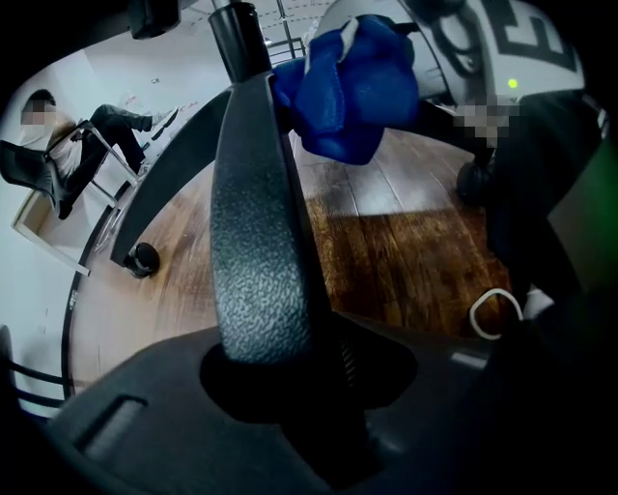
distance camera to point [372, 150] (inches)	3.9
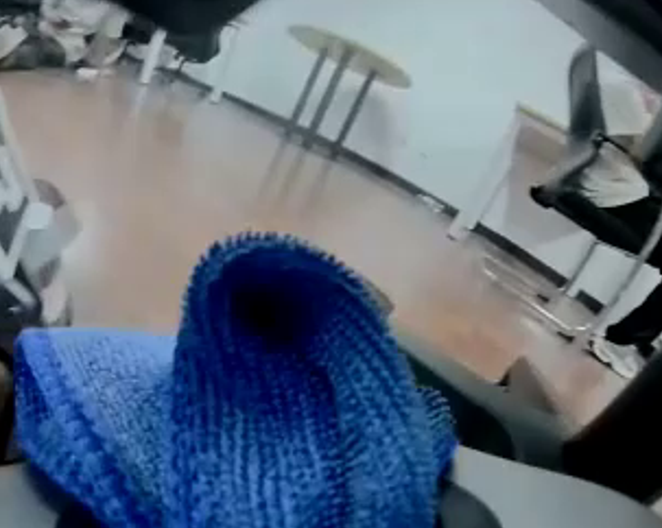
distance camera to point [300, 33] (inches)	80.9
